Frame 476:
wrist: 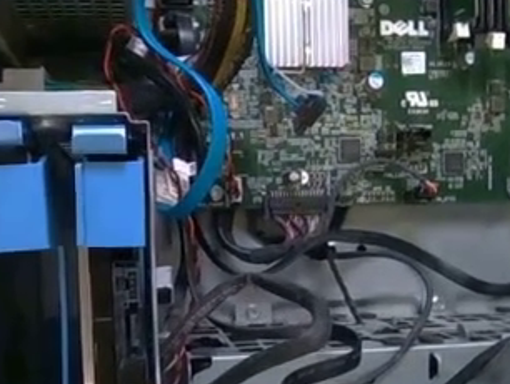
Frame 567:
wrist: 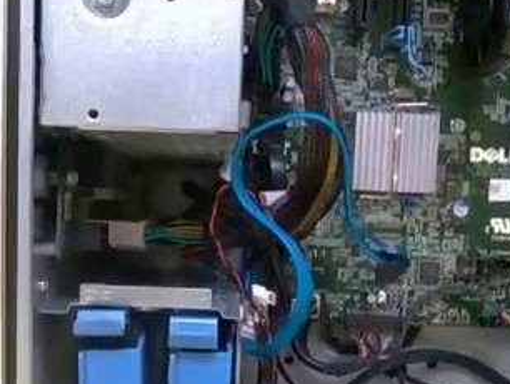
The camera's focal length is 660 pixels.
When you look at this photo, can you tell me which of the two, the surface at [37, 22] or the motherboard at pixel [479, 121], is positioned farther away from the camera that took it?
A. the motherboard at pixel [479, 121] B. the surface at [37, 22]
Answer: A. the motherboard at pixel [479, 121]
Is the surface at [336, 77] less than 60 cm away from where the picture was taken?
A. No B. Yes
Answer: B. Yes
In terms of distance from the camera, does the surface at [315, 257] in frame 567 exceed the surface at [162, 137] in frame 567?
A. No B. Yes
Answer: B. Yes
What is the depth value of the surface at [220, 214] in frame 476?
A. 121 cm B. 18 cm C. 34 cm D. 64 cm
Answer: C. 34 cm
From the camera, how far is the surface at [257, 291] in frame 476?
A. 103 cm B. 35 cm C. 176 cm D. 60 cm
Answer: B. 35 cm
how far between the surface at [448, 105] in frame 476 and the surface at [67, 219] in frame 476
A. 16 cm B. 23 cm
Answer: B. 23 cm
